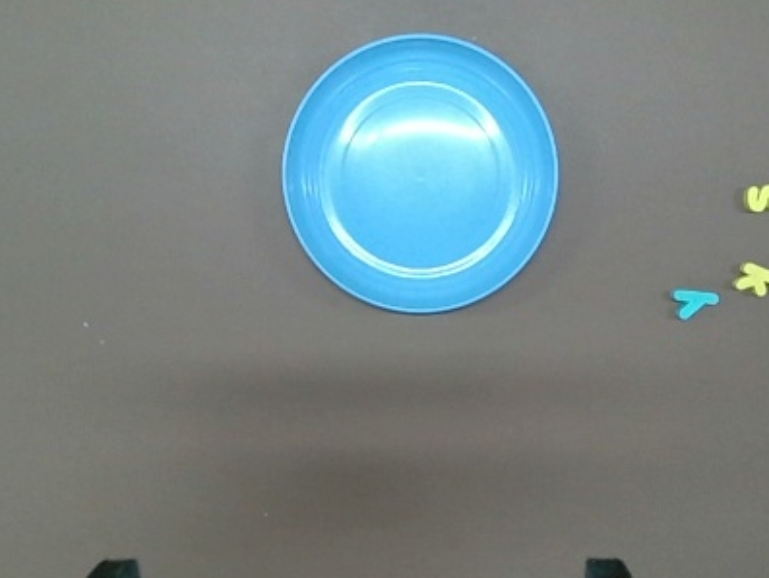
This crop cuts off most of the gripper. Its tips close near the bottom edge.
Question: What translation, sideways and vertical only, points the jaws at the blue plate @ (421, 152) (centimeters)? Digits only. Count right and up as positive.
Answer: [1.6, 13.0]

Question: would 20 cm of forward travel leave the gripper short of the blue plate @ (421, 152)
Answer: yes

